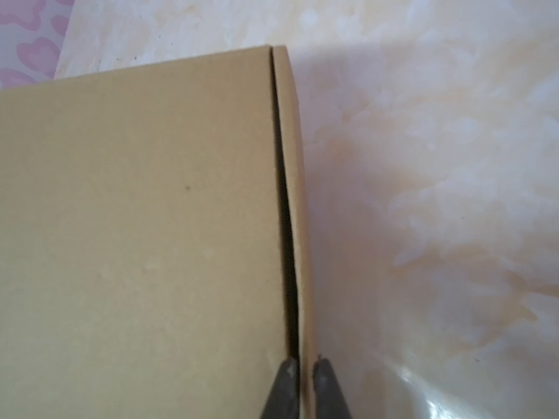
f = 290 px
left/right distance from the fingertips to the cardboard located at x=122, y=212
Measure in centimeters.
Left 7.3 cm.
Relative to the claw's center line in the wrist camera, how far up or down is the cardboard located at x=122, y=212 (centimeters)?
Up 3.5 cm.
If the hand keeps moving straight where it points, how far until the fingertips are level with the cardboard located at x=122, y=212 (centimeters)?
Approx. 4.1 cm.
